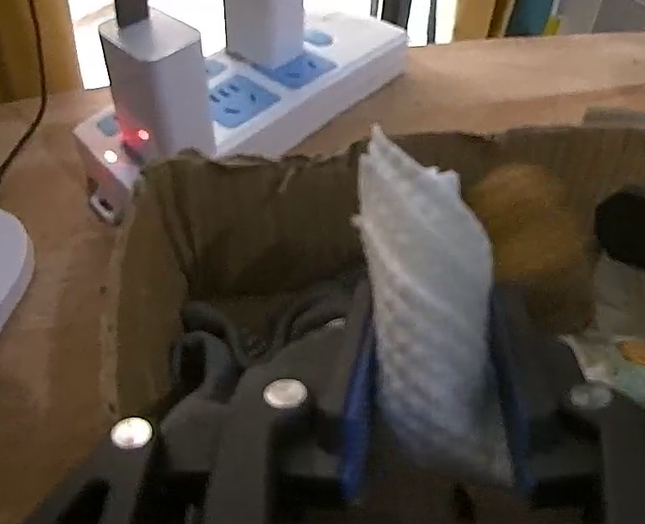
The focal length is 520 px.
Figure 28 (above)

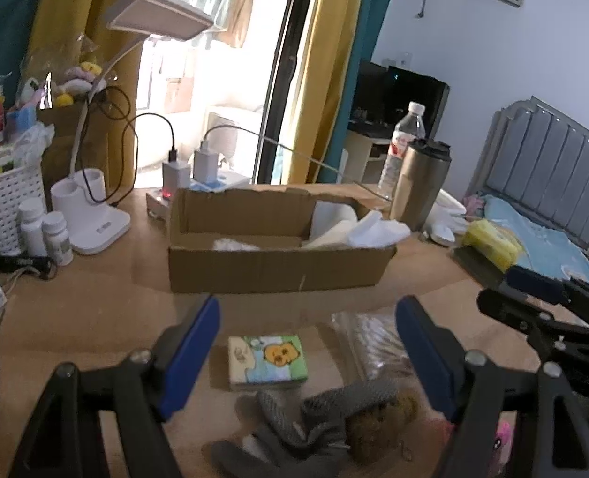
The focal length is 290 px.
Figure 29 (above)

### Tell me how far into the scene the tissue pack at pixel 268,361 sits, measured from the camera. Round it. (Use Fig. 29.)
Somewhere near 22 centimetres.

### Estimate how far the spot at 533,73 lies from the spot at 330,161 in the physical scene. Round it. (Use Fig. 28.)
Looks like 22 centimetres.

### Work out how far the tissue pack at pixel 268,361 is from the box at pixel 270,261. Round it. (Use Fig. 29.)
Somewhere around 10 centimetres.

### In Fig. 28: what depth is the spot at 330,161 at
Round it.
Somewhere near 15 centimetres.

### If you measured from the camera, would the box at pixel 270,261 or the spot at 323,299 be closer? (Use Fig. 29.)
The box at pixel 270,261 is in front.

